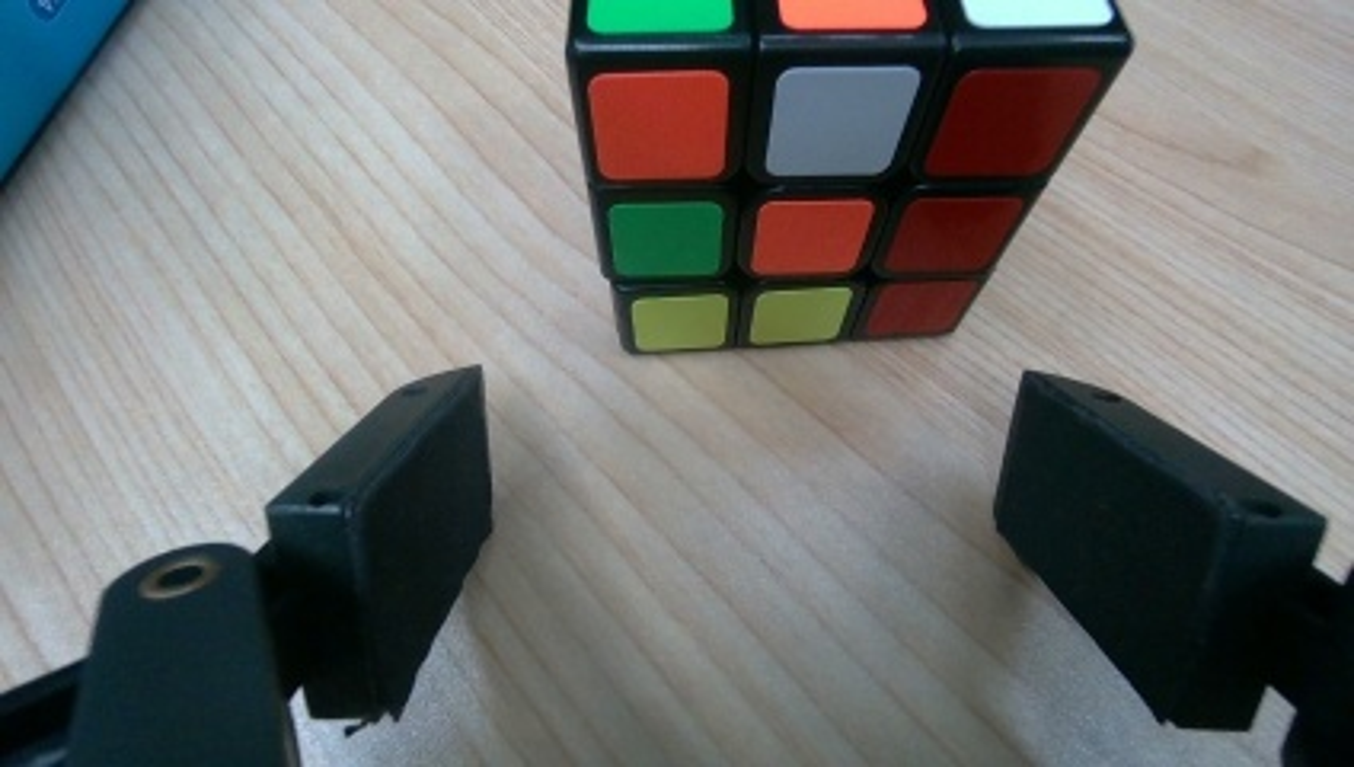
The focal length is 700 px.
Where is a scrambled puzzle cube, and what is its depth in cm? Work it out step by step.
Location: (825, 139)
Endpoints: (589, 175), (1052, 175)
Size in the image = 1052 − 589 = 463 px
Physical size ≈ 5.1 cm
Depth = focal length × physical size ÷ size in the image = 700 × 5.1 ÷ 463 = 7.7 cm
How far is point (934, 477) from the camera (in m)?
0.105
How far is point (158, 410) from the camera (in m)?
0.111
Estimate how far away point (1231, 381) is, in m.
0.113
